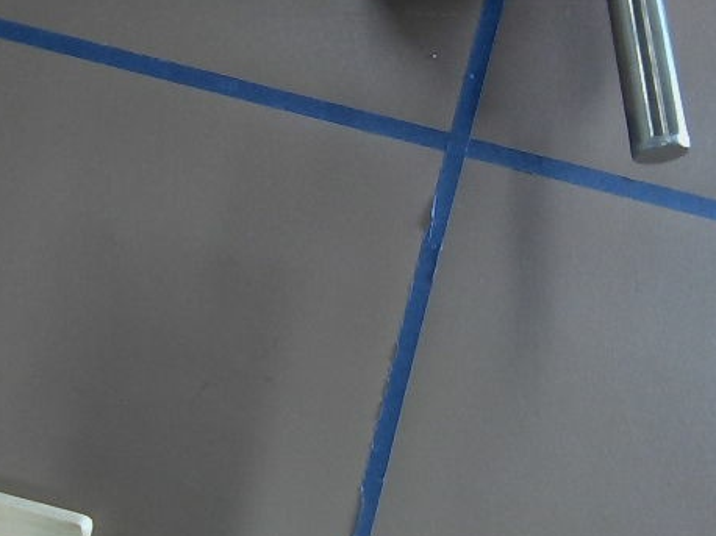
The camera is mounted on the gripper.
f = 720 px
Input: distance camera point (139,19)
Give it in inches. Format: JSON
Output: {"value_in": 14.7}
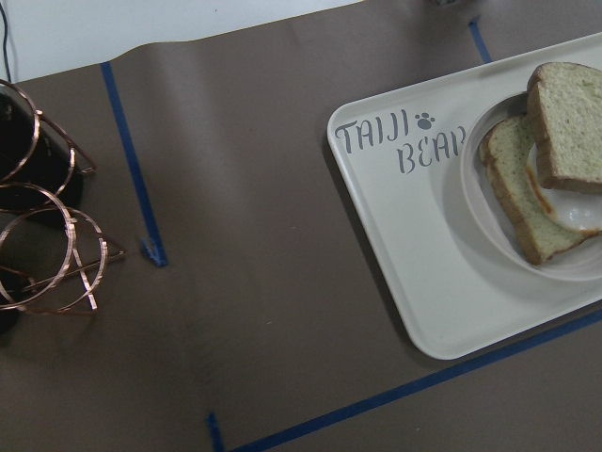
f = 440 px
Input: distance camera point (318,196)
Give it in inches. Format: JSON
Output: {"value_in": 17.1}
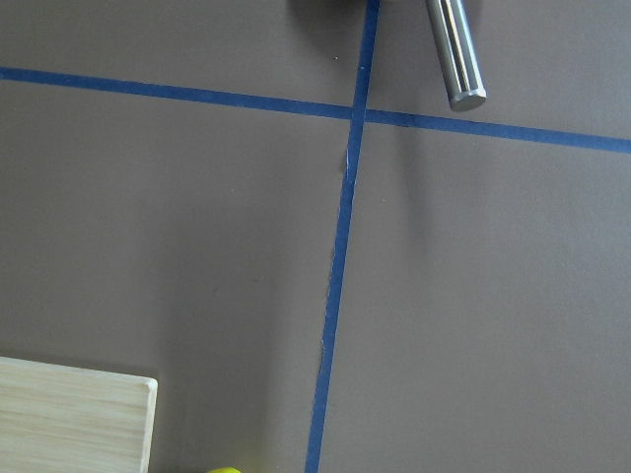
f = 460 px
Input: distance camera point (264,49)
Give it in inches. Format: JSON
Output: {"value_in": 14.3}
